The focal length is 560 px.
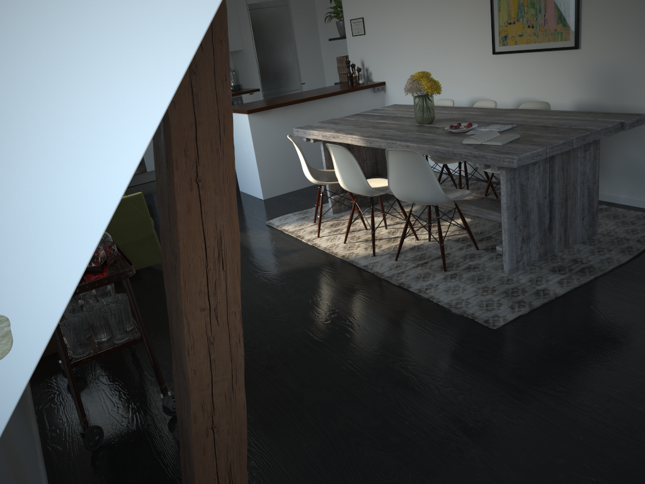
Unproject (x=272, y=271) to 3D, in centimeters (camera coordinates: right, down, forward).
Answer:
(-35, 21, 391)

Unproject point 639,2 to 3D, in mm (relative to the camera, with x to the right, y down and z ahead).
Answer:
(2068, -1566, 3649)

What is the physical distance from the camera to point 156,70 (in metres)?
0.65

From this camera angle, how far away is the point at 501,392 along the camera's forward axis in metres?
2.32

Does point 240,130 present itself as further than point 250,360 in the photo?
Yes

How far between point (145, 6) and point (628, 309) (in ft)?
9.26

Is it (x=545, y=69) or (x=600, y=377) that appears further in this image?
(x=545, y=69)

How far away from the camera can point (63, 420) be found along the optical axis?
102 inches

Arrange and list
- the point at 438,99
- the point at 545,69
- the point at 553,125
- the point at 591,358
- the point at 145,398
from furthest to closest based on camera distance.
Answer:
the point at 438,99 > the point at 545,69 > the point at 553,125 > the point at 145,398 > the point at 591,358

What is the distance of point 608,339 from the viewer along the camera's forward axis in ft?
8.41

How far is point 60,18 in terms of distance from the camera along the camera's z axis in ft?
1.93

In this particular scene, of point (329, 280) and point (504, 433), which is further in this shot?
point (329, 280)

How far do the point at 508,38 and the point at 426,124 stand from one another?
49.2 inches

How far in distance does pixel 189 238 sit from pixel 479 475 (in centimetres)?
133

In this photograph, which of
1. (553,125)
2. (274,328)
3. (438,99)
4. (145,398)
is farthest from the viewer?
(438,99)

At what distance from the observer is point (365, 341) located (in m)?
2.86

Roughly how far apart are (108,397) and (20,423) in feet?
2.08

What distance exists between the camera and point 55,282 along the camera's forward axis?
65cm

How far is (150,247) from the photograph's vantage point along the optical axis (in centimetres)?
420

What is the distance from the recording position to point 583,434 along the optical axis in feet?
6.68

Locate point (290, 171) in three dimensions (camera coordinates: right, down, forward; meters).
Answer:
(-0.34, -0.73, 5.84)

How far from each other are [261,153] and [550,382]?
3.93 m

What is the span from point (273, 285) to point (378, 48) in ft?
11.5
